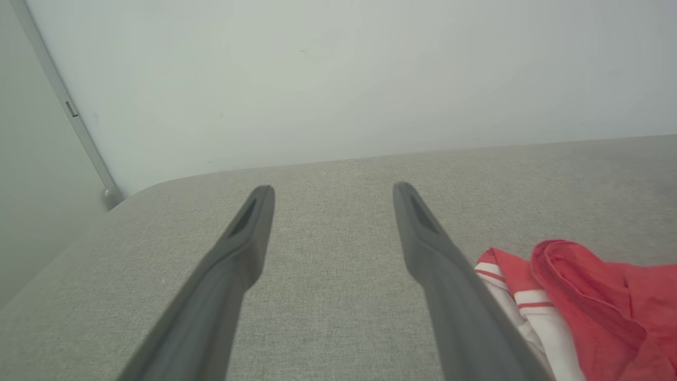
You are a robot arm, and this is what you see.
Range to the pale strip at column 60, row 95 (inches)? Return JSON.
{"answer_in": 26.7}

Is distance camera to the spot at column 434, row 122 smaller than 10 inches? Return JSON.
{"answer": false}

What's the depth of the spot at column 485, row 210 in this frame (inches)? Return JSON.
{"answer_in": 12.9}

